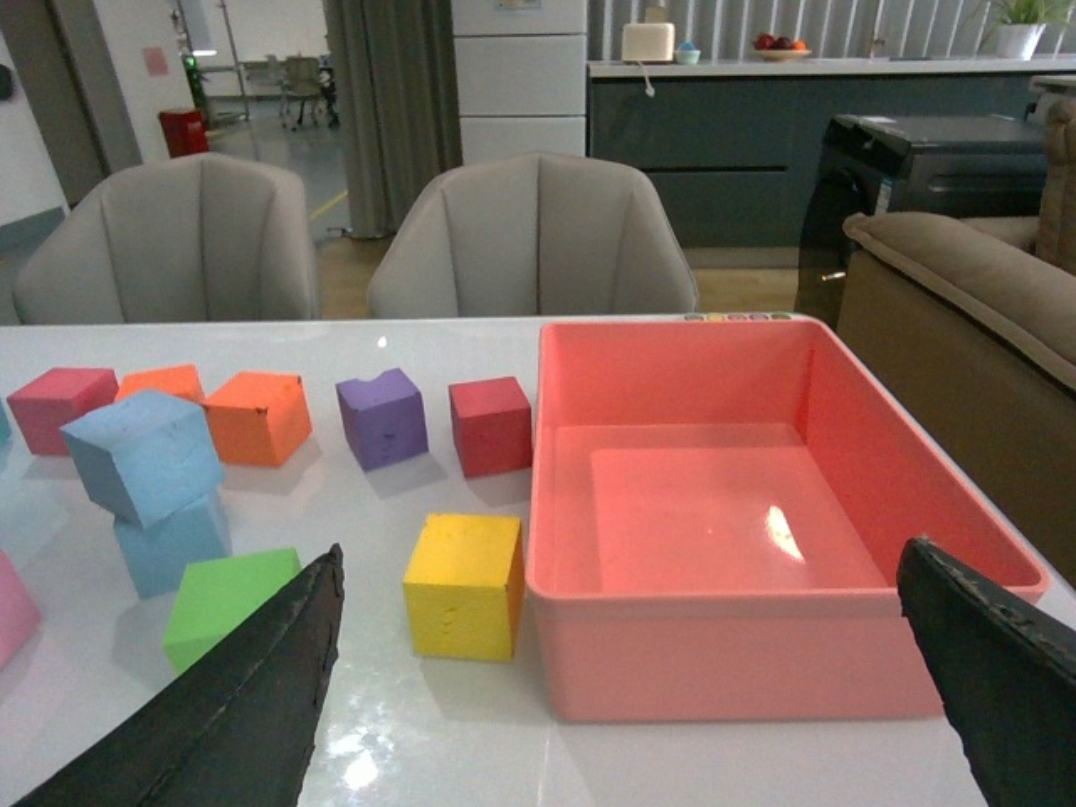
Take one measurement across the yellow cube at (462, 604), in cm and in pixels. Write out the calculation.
Actual size ≈ 8.7 cm
Edges: (461, 659), (466, 514)
Size in pixels = √((466 - 461)² + (659 - 514)²) = 145 px
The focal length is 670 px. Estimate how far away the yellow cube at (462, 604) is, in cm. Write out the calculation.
Depth = focal length × actual size / size in pixels = 670 × 8.7 / 145 = 40.2 cm
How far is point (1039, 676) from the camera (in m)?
0.073
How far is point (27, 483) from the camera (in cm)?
57.6
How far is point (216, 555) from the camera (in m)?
0.460
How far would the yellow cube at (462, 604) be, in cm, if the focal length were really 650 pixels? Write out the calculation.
Depth = focal length × actual size / size in pixels = 650 × 8.7 / 145 = 39.0 cm
